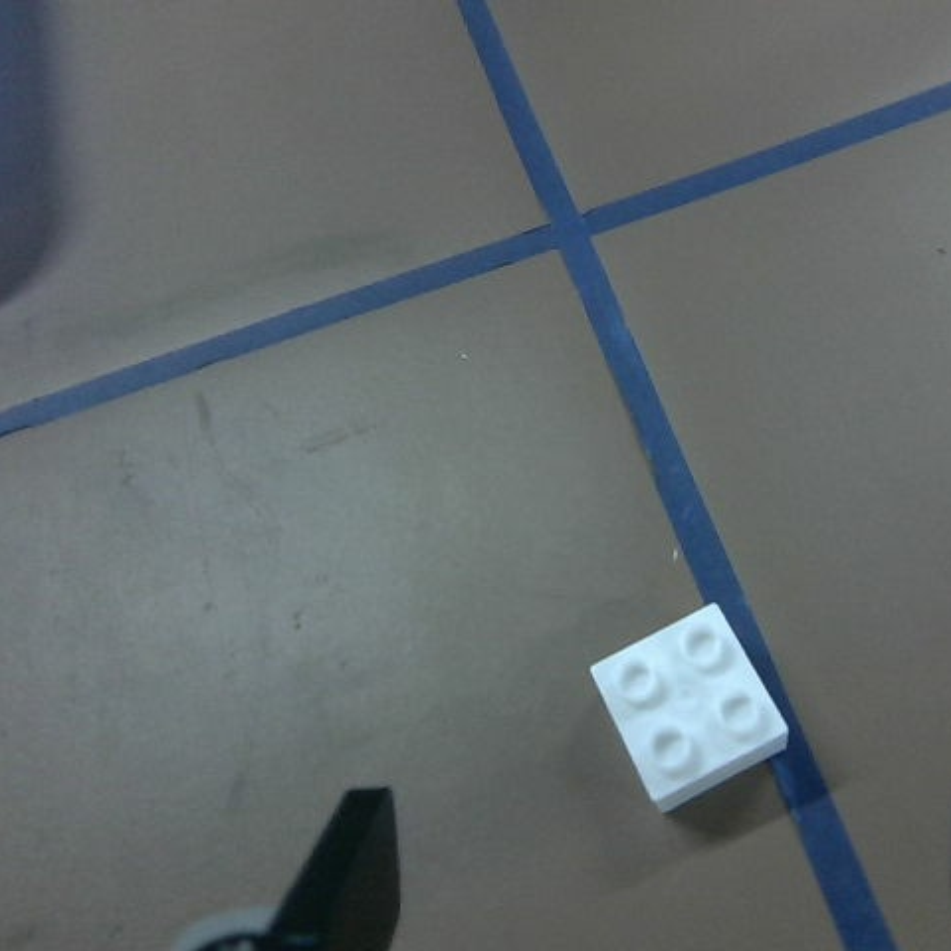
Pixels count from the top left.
sideways and vertical correction to aim the gripper at the white block at pixel [698, 718]? Use centimeters. Format: JSON Count right and up as positive.
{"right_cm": 0.8, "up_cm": 0.5}

How far to go forward till I'm level with the white block at pixel [698, 718]? Use centimeters. Format: JSON
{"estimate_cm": 3.2}

